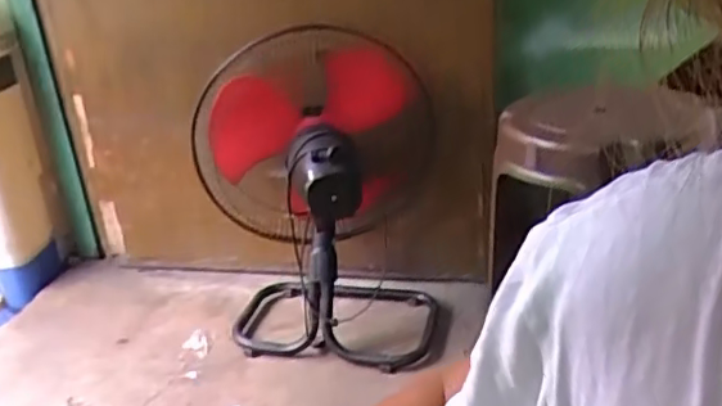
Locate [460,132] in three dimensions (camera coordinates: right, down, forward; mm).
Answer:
(202, -142, 1459)

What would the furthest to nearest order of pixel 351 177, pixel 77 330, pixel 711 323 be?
pixel 77 330 > pixel 351 177 > pixel 711 323

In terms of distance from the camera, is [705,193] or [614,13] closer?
[705,193]

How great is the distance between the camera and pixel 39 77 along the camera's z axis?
1.401 metres

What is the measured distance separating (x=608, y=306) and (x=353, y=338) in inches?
45.94

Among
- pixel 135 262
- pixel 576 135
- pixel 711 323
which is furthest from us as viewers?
pixel 135 262

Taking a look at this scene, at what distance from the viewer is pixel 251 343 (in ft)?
4.514

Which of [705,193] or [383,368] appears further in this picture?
[383,368]

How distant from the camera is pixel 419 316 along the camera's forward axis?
149.2 cm

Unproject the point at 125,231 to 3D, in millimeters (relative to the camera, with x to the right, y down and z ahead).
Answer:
(-528, 65, 1610)

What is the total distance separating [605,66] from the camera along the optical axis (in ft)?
3.777

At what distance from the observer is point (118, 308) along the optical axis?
155.9 centimetres

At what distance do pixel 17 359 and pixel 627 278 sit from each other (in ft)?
4.461

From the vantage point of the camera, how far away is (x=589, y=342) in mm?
246

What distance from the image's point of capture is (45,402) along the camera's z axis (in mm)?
1272

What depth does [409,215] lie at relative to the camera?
1526 mm

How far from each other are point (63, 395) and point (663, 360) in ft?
4.201

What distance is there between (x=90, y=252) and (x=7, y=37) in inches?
24.88

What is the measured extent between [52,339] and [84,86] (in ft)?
1.702

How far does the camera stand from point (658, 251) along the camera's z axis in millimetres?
233

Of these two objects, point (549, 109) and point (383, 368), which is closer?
point (549, 109)

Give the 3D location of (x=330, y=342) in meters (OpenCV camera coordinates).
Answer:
(-0.057, 0.263, 1.357)

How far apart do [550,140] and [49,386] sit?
0.978 m
